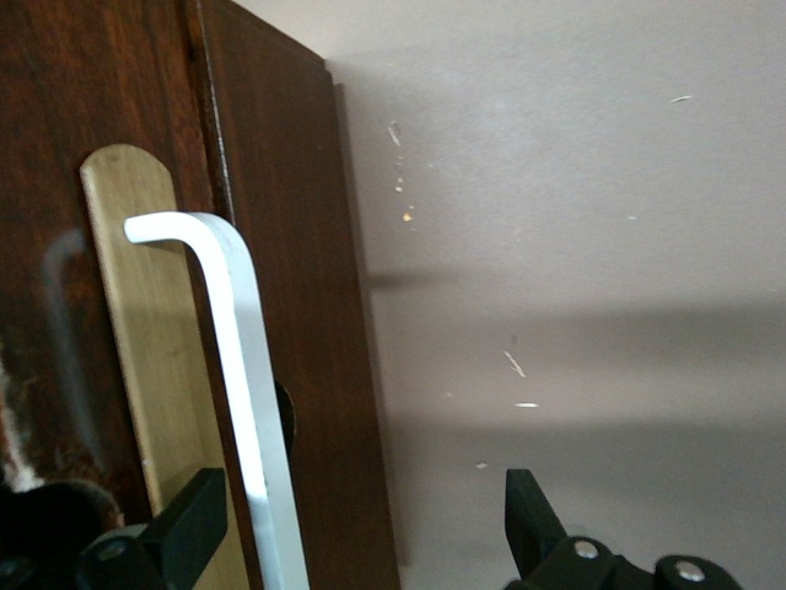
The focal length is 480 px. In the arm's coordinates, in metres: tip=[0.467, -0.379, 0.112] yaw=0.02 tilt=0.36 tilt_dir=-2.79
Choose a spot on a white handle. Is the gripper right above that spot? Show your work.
White handle: pixel (219, 248)
Going straight down, the gripper lands at: (450, 365)
Gap right in the image: about -0.023 m
Gap up in the image: about 0.082 m
Image right, in the arm's axes = (cos(yaw), sin(yaw)) = (cos(0.02), sin(0.02)) = (1.000, 0.020)
Image up, in the arm's axes = (-sin(yaw), cos(yaw)) = (-0.020, 1.000)
Move = gap right * image right + gap up * image up = -0.023 * (1.000, 0.020) + 0.082 * (-0.020, 1.000) = (-0.025, 0.082) m
New position = tip + move = (0.467, -0.379) + (-0.025, 0.082) = (0.442, -0.297) m
Length of the move = sqrt((-0.025)^2 + 0.082^2) = 0.086 m
Lined up (within 0.02 m)? 0.086 >= 0.02, so no
